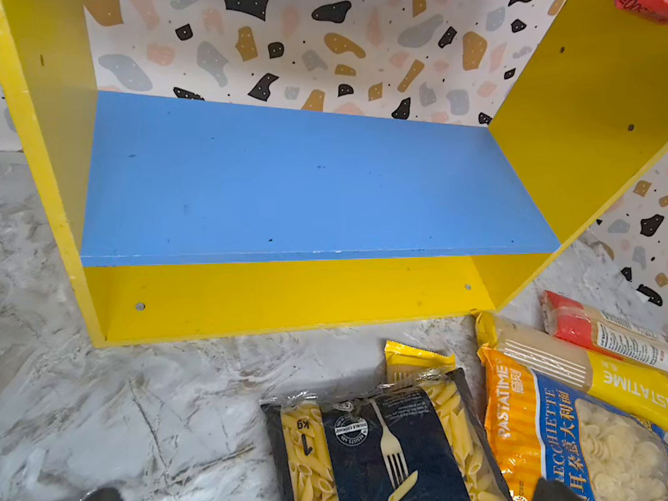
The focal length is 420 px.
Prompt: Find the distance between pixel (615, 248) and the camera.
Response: 813 millimetres.

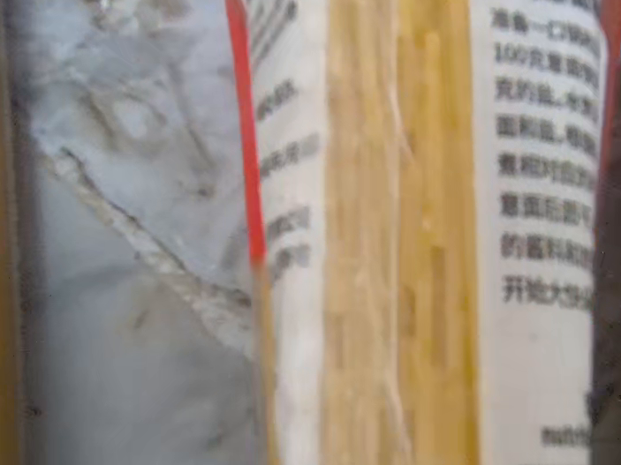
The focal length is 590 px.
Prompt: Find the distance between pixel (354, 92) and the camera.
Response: 75 millimetres.

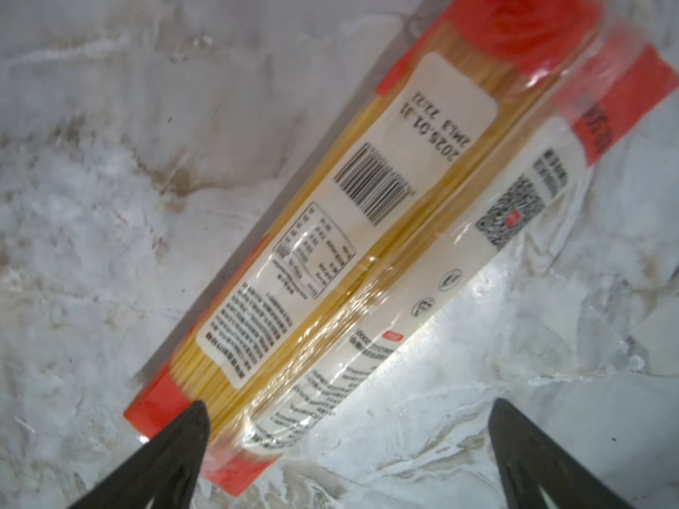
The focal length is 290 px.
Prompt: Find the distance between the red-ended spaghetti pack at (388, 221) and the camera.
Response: 116 millimetres.

